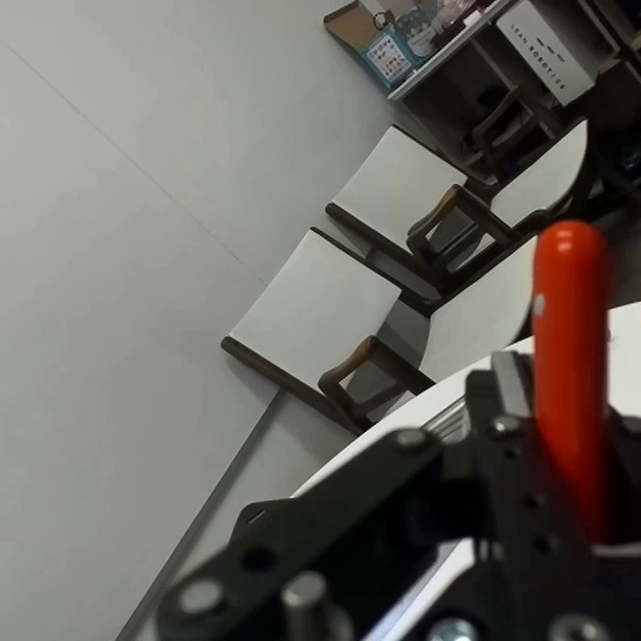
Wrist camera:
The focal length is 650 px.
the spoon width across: 0.5 inches
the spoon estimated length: 1.9 inches
